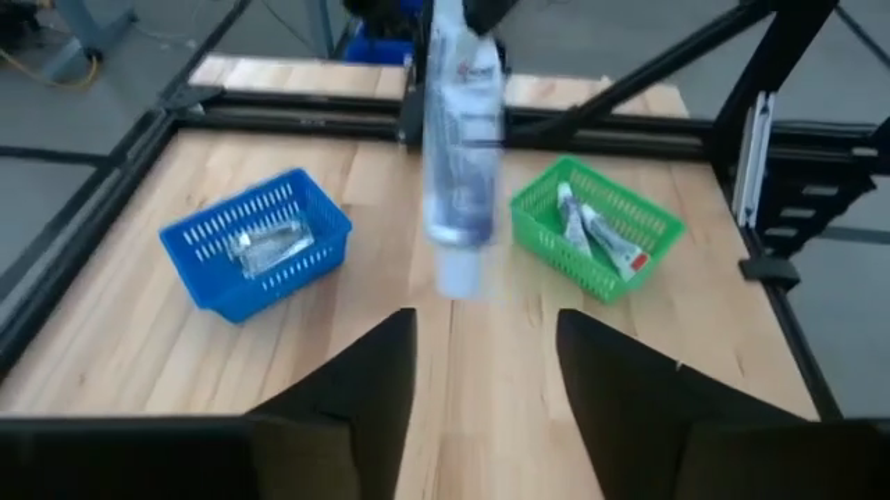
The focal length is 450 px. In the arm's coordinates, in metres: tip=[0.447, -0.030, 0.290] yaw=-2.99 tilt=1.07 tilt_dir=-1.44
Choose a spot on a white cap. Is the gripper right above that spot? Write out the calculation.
White cap: at (459, 261)
Going straight down, the gripper lands: below the image
Offset right in the image ~ -0.006 m
Offset up in the image ~ 0.041 m
Image right, in the arm's axes = (cos(yaw), sin(yaw)) = (cos(-2.99), sin(-2.99)) = (-0.989, -0.151)
Image up, in the arm's axes = (-sin(yaw), cos(yaw)) = (0.151, -0.989)
Move = offset right * image right + offset up * image up = -0.006 * (-0.989, -0.151) + 0.041 * (0.151, -0.989) = (0.012, -0.040) m
Goal = tip + move = (0.447, -0.030) + (0.012, -0.040) = (0.459, -0.070) m
Distance to move = sqrt(0.012**2 + (-0.040)**2) = 0.042 m
Lined up (within 0.02 m)? 0.042 >= 0.02, so no
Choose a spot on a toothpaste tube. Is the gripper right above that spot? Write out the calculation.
Toothpaste tube: at (629, 257)
Going straight down, the gripper lands: below the image
Offset right in the image ~ 0.187 m
Offset up in the image ~ 0.249 m
Image right, in the arm's axes = (cos(yaw), sin(yaw)) = (cos(-2.99), sin(-2.99)) = (-0.989, -0.151)
Image up, in the arm's axes = (-sin(yaw), cos(yaw)) = (0.151, -0.989)
Move = offset right * image right + offset up * image up = 0.187 * (-0.989, -0.151) + 0.249 * (0.151, -0.989) = (-0.147, -0.274) m
Goal = tip + move = (0.447, -0.030) + (-0.147, -0.274) = (0.300, -0.304) m
Distance to move = sqrt((-0.147)**2 + (-0.274)**2) = 0.311 m
Lined up (within 0.02 m)? 0.311 >= 0.02, so no
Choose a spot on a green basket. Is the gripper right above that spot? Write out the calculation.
Green basket: at (641, 221)
Going straight down, the gripper lands: below the image
Offset right in the image ~ 0.207 m
Offset up in the image ~ 0.290 m
Image right, in the arm's axes = (cos(yaw), sin(yaw)) = (cos(-2.99), sin(-2.99)) = (-0.989, -0.151)
Image up, in the arm's axes = (-sin(yaw), cos(yaw)) = (0.151, -0.989)
Move = offset right * image right + offset up * image up = 0.207 * (-0.989, -0.151) + 0.290 * (0.151, -0.989) = (-0.161, -0.318) m
Goal = tip + move = (0.447, -0.030) + (-0.161, -0.318) = (0.286, -0.348) m
Distance to move = sqrt((-0.161)**2 + (-0.318)**2) = 0.356 m
Lined up (within 0.02 m)? 0.356 >= 0.02, so no
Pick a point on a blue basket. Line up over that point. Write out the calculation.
Blue basket: at (230, 293)
Going straight down, the gripper lands: below the image
Offset right in the image ~ -0.194 m
Offset up in the image ~ 0.176 m
Image right, in the arm's axes = (cos(yaw), sin(yaw)) = (cos(-2.99), sin(-2.99)) = (-0.989, -0.151)
Image up, in the arm's axes = (-sin(yaw), cos(yaw)) = (0.151, -0.989)
Move = offset right * image right + offset up * image up = -0.194 * (-0.989, -0.151) + 0.176 * (0.151, -0.989) = (0.218, -0.145) m
Goal = tip + move = (0.447, -0.030) + (0.218, -0.145) = (0.665, -0.175) m
Distance to move = sqrt(0.218**2 + (-0.145)**2) = 0.262 m
Already lined up (within 0.02 m)? 0.262 >= 0.02, so no
